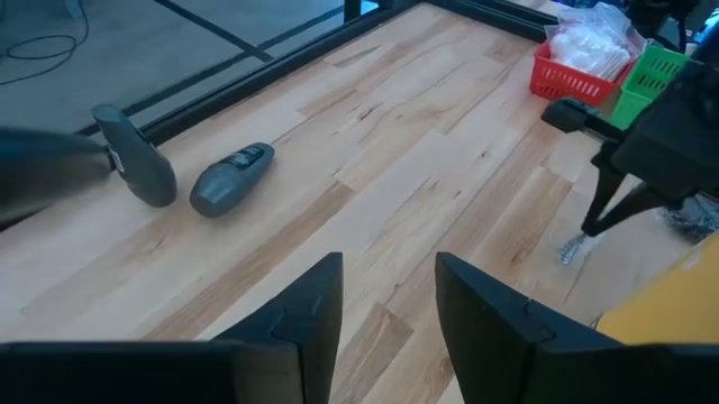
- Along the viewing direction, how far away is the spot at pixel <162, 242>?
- 346mm
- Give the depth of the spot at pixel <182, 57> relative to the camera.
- 2204mm
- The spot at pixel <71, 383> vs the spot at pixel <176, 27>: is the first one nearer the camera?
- yes
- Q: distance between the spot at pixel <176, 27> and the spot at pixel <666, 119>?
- 2873mm
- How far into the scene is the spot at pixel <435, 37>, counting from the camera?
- 625mm
